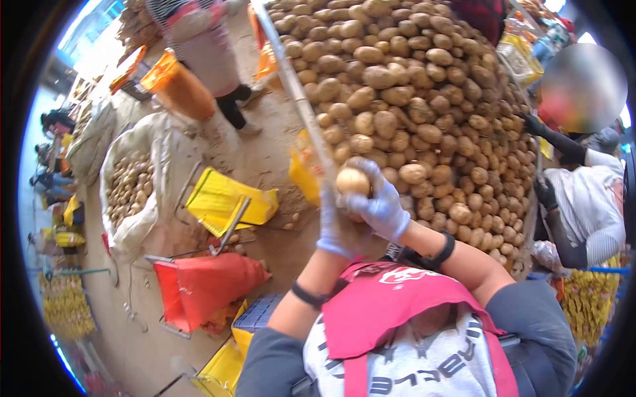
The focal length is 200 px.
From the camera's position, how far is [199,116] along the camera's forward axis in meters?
1.39

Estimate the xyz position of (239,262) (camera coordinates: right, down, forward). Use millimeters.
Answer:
(-537, 380, 1082)

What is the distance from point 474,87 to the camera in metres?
0.40

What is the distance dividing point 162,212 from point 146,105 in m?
1.74

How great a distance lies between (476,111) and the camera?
46.0 cm

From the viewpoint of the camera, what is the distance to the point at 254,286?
1153 mm

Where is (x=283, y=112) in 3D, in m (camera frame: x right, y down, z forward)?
(-0.357, -0.660, 1.445)

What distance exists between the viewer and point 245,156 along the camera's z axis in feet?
4.66

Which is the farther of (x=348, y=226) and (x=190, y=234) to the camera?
(x=190, y=234)

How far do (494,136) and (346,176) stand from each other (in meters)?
0.59

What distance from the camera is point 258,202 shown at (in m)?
1.02

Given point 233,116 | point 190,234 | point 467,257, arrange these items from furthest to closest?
point 233,116, point 190,234, point 467,257

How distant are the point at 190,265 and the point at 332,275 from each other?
736 mm

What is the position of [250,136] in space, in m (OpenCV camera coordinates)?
(-0.598, -0.462, 1.397)

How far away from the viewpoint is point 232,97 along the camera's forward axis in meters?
1.22

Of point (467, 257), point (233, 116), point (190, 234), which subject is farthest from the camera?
point (233, 116)

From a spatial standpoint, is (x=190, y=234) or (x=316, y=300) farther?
(x=190, y=234)

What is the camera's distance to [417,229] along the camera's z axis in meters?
0.30

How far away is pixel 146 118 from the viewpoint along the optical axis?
94.1cm

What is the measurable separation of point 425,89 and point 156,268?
1.22 metres

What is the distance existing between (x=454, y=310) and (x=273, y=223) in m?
1.29

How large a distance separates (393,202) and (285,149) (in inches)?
50.42
